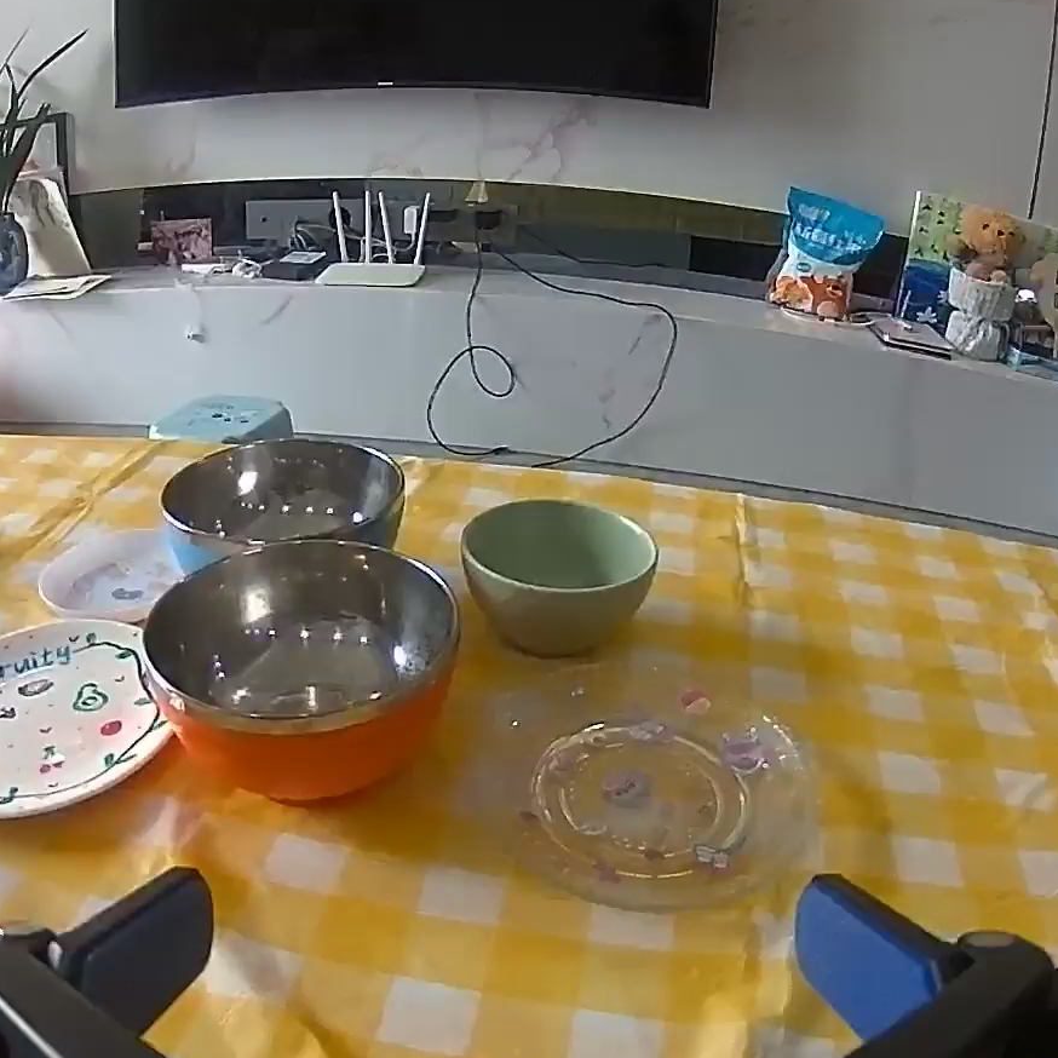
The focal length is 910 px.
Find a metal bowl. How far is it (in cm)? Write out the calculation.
Location: (289, 489)
Edges: (164, 514), (403, 483)
Apparent size = sqrt((403 - 164)^2 + (514 - 483)^2) = 241 px
True size ≈ 12.7 cm
Depth = focal length * true size / apparent size = 910 * 12.7 / 241 = 48.0 cm
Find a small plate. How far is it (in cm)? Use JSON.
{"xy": [47, 713], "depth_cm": 39.2}
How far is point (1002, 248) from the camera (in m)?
1.421
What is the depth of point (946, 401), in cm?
148.3
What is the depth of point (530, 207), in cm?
165.6
